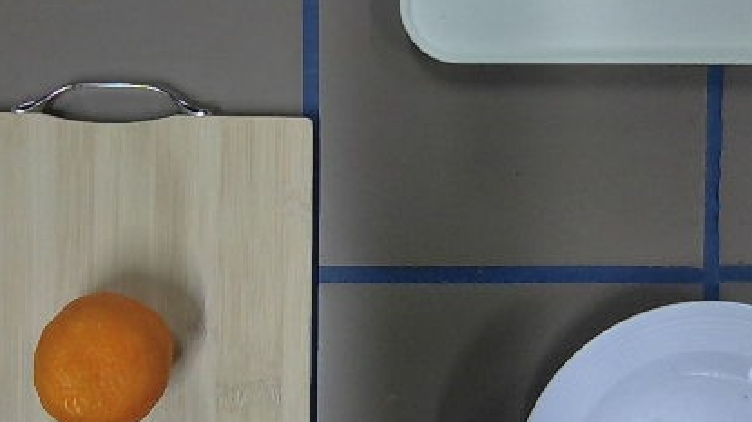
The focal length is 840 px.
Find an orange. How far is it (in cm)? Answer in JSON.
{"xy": [102, 366], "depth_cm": 42.5}
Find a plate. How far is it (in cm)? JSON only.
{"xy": [734, 379], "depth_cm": 49.1}
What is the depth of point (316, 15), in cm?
50.2
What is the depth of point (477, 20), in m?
0.497
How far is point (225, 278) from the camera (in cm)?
49.3
